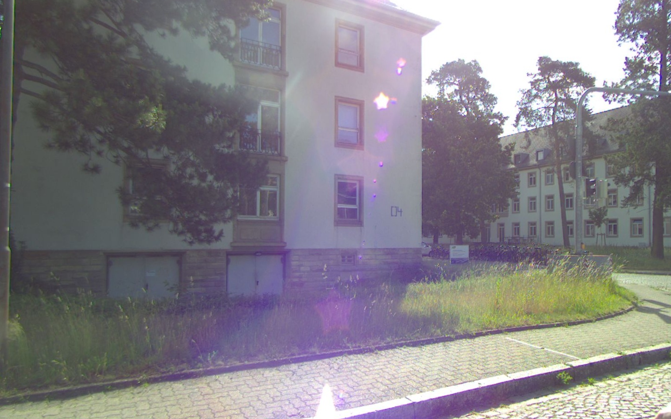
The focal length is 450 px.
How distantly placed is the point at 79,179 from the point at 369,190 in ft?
38.1

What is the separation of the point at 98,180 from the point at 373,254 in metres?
11.6

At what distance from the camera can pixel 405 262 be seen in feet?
72.9

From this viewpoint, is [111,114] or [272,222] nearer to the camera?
[111,114]

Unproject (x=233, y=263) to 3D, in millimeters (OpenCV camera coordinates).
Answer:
(-4158, 2121, 18811)

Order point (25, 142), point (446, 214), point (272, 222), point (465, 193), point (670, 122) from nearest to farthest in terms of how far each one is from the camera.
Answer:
point (25, 142)
point (272, 222)
point (670, 122)
point (465, 193)
point (446, 214)

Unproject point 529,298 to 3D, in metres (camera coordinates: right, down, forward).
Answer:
(3.72, 1.63, 8.41)

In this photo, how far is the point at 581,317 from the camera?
7.83 metres

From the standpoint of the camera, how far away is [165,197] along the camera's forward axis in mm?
10539

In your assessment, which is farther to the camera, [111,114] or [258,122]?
[258,122]

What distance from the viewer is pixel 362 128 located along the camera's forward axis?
21.4 meters

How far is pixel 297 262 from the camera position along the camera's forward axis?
19.7 meters

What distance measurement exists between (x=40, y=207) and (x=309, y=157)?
9871mm

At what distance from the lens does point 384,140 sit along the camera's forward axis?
22.0 metres

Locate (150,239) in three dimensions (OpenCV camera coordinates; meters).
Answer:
(-6.74, 1.05, 17.12)

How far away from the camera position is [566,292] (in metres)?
9.11

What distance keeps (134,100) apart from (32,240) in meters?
10.4

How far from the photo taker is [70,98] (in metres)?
7.27

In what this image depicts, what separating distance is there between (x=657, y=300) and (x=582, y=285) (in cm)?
321

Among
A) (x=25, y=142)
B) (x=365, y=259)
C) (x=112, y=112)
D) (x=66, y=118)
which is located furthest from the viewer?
(x=365, y=259)

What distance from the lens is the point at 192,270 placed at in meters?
17.7

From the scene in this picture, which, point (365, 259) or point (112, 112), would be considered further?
point (365, 259)

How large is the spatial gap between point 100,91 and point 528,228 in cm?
6538
